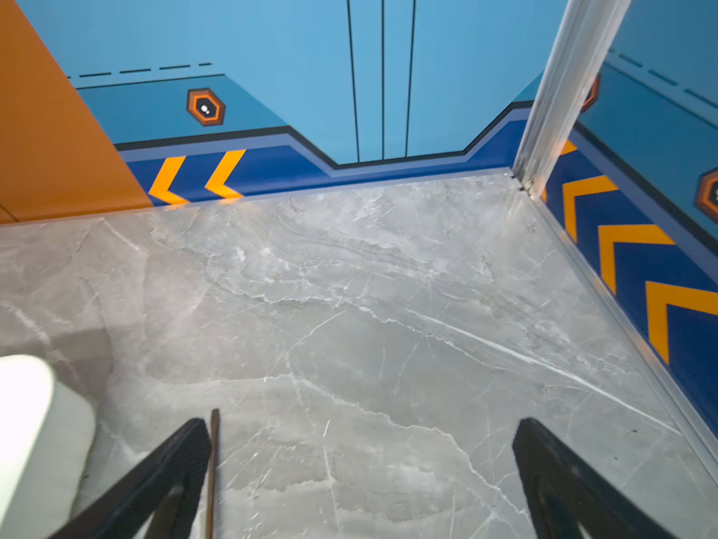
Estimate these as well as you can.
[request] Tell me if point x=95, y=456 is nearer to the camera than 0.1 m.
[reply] no
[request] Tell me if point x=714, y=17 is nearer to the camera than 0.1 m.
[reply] no
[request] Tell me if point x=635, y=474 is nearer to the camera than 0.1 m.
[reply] no
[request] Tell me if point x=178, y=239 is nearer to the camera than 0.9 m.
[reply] yes
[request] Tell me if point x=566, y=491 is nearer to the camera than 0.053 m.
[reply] no
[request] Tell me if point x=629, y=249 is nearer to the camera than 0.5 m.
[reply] yes
